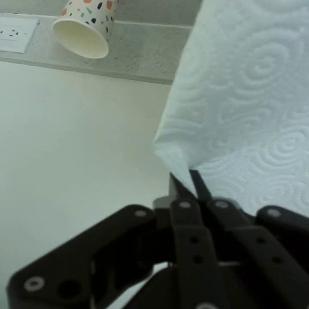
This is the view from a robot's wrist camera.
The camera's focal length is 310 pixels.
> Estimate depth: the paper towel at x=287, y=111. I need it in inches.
6 in
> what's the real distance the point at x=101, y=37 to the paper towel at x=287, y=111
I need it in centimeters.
35 cm
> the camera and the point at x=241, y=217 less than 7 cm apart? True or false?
false
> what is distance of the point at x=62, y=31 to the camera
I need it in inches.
19 in
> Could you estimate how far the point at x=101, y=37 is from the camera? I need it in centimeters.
44 cm
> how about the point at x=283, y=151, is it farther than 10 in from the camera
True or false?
false
